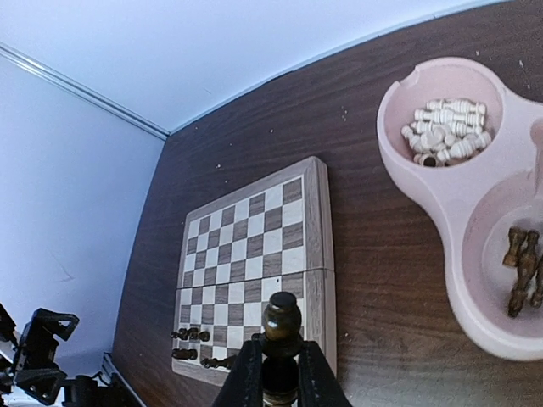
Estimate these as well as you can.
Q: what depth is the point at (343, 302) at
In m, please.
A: Around 0.285 meters
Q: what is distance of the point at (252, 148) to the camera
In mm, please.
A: Around 500 millimeters
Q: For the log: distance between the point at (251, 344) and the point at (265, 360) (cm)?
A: Around 0.7 centimeters
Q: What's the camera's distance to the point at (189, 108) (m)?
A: Around 0.743 meters
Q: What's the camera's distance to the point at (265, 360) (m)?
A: Around 0.083 meters
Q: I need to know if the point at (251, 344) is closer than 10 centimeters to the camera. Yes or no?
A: Yes
